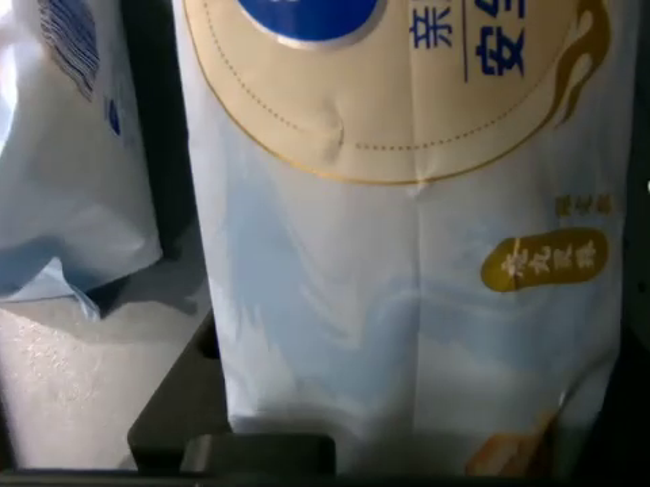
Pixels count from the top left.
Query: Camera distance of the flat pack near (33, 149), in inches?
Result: Around 4.1in.
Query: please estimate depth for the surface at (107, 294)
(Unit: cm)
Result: Looks like 18.7cm.
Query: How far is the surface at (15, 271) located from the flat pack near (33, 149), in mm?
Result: About 38mm.
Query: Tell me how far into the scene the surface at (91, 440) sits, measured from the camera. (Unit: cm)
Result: Its depth is about 17.6cm.
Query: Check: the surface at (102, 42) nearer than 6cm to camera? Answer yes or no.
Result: No
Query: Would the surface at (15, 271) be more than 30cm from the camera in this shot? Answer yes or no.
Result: No
